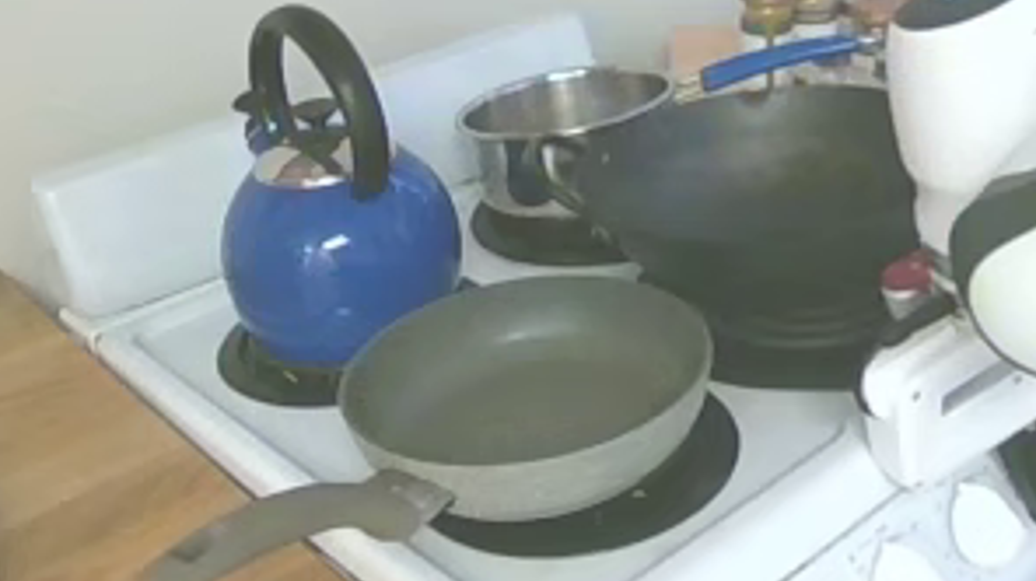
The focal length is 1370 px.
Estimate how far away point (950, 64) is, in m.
0.622
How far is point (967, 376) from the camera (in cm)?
70.9
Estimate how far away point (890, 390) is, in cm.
69.5
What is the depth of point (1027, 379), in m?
0.725
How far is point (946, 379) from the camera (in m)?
0.699
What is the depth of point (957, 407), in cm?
71.0
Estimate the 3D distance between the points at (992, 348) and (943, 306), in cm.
3.5
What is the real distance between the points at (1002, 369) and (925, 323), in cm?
5.7
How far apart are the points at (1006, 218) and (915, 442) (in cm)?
20.4
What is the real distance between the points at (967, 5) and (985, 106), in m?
0.047
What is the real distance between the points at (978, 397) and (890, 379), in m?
0.054
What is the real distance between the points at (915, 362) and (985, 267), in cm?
15.2
